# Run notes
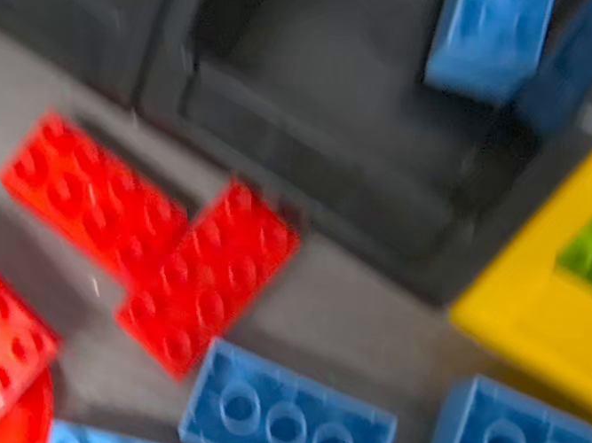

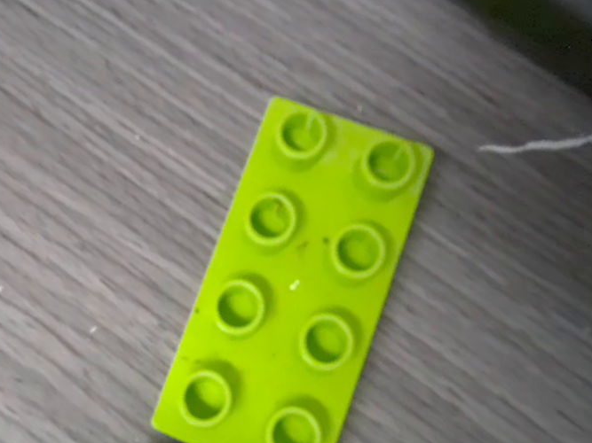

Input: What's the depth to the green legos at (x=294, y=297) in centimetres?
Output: 10.9 cm.
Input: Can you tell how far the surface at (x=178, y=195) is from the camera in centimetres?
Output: 12.1 cm.
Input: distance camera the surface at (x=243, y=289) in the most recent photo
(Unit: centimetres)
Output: 10.6 cm.
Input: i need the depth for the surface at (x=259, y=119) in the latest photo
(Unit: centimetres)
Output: 12.8 cm.
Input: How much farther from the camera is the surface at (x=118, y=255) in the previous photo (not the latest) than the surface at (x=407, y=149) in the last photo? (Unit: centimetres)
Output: 8.4 cm.
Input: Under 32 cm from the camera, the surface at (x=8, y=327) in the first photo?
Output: Yes.
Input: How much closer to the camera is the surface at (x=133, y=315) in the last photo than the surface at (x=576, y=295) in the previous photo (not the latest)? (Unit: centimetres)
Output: 8.2 cm.
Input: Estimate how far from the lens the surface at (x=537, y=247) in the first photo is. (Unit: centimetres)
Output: 18.9 cm.
